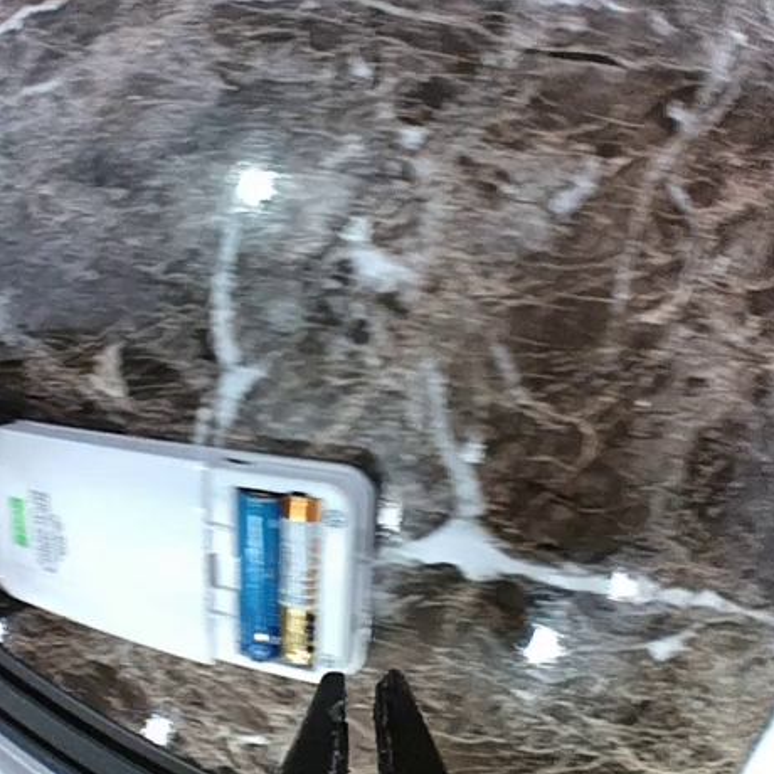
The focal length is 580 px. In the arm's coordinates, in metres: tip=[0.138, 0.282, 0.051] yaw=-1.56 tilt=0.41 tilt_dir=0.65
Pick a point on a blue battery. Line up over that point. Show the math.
Blue battery: pixel (258, 508)
Where the gripper would land: (405, 594)
Error right in the picture ≈ -0.031 m
Error up in the picture ≈ 0.024 m
Picture right, in the arm's axes = (cos(yaw), sin(yaw)) = (cos(-1.56), sin(-1.56)) = (0.011, -1.000)
Picture up, in the arm's axes = (-sin(yaw), cos(yaw)) = (1.000, 0.011)
Move = error right × picture right + error up × picture up = -0.031 × (0.011, -1.000) + 0.024 × (1.000, 0.011) = (0.024, 0.031) m
New position = tip + move = (0.138, 0.282) + (0.024, 0.031) = (0.162, 0.313) m
Length of the move = √(0.024² + 0.031²) = 0.039 m
Lined up before moving (within 0.02 m)? 0.039 ≥ 0.02, so no
